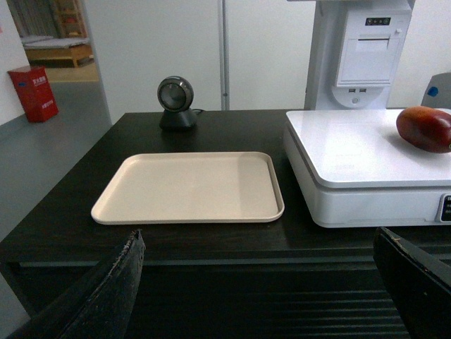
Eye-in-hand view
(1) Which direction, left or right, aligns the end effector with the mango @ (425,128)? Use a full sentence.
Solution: Measured against the claw, the mango @ (425,128) lies right.
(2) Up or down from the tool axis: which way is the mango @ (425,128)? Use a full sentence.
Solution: For pointing at the mango @ (425,128), the required vertical shift in the gripper's frame is down.
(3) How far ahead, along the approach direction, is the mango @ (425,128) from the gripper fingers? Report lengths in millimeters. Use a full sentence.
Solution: The fingertips would come level with the mango @ (425,128) after a forward move of 304 millimetres.
